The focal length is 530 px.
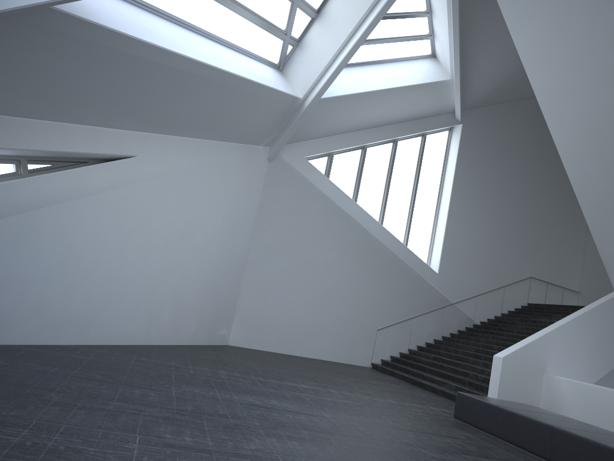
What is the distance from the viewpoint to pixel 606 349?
14.7m

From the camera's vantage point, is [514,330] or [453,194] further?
[453,194]

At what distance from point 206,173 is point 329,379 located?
5.61 meters

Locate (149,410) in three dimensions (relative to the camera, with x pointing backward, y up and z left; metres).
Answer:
(-5.69, -1.93, 1.68)

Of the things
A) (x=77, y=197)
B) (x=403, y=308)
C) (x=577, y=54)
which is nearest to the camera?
(x=77, y=197)

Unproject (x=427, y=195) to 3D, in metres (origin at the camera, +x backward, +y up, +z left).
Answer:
(-20.25, 1.34, -4.60)

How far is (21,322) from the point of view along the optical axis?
8.14 metres

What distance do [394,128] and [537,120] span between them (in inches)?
313

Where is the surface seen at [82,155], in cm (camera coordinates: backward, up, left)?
(-936, 131, 395)

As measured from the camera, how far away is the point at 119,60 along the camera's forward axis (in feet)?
27.3

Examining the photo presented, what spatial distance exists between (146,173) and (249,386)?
4706mm

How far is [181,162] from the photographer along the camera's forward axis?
1176cm

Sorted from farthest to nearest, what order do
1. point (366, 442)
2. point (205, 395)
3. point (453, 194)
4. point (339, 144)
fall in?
point (453, 194) → point (339, 144) → point (205, 395) → point (366, 442)

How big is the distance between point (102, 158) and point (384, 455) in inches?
293

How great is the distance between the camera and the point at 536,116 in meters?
22.7

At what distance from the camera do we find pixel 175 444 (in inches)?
184

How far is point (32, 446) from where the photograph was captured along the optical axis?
3.91 meters

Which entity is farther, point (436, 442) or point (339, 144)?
point (339, 144)

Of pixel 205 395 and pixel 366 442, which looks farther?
pixel 205 395

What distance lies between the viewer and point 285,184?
1644 centimetres

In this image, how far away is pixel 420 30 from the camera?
642 inches

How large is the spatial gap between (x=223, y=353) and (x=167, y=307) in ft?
6.35

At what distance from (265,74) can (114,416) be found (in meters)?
9.68
